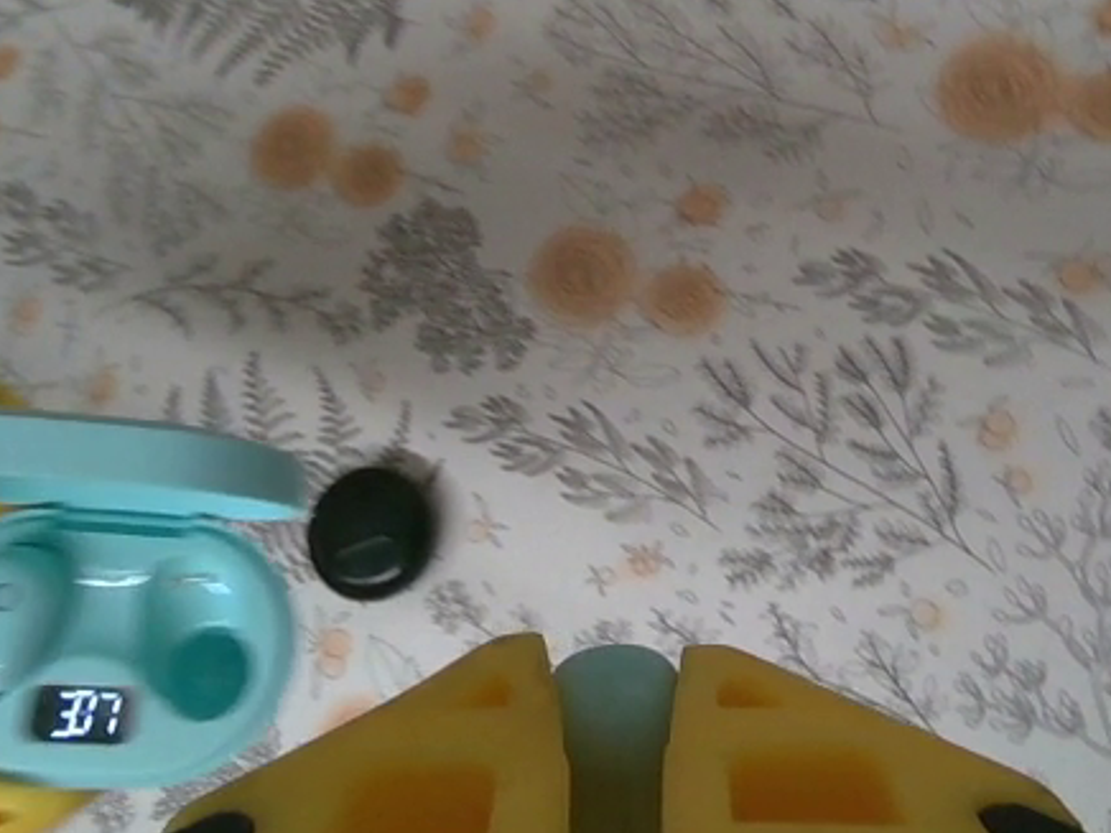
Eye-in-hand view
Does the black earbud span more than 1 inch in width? Yes.
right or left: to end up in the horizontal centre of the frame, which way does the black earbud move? right
